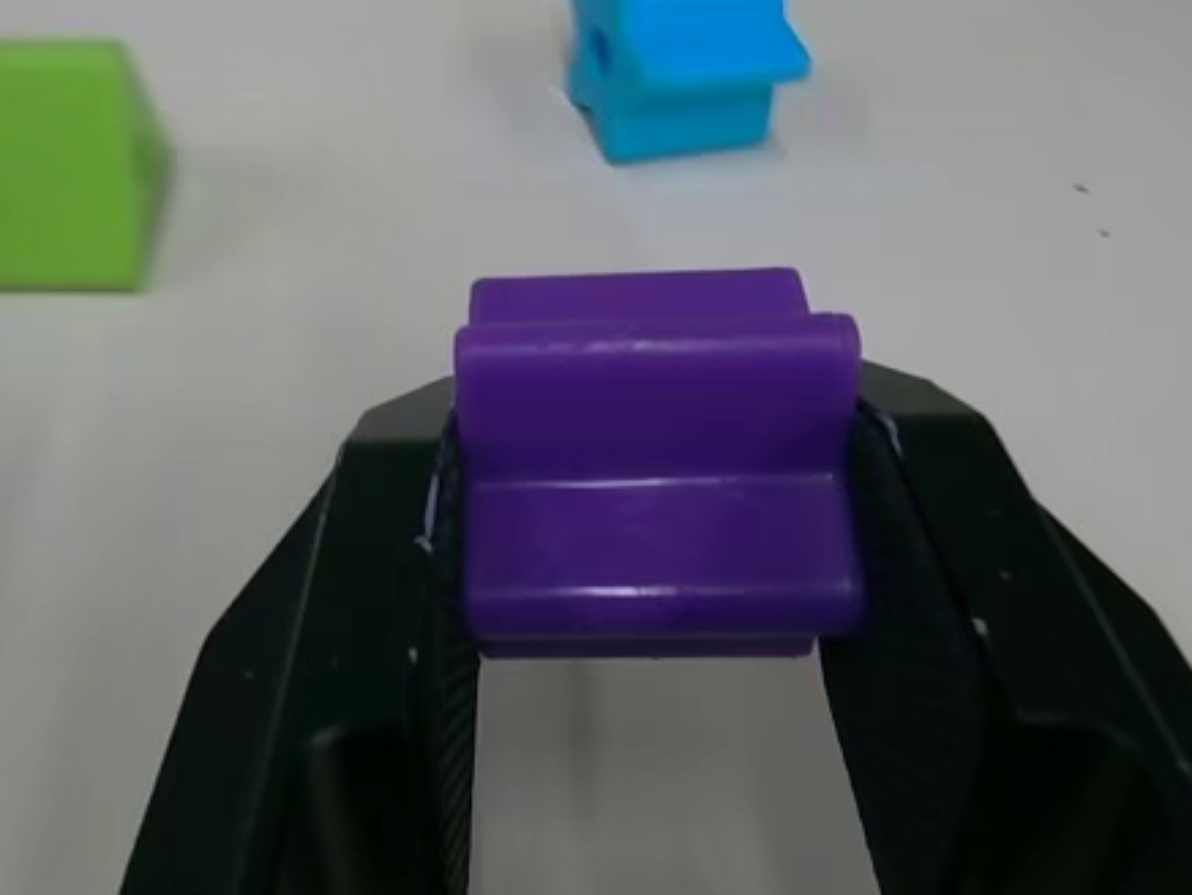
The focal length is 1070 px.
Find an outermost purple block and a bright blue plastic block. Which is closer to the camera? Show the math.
Outermost purple block: at (650, 418), depth: about 7.9 cm
Bright blue plastic block: at (686, 45), depth: about 17.2 cm
Comparison: 7.9 < 17.2
Answer: outermost purple block
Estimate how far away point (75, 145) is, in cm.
14.5
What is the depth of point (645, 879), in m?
0.09
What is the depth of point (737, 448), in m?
0.08
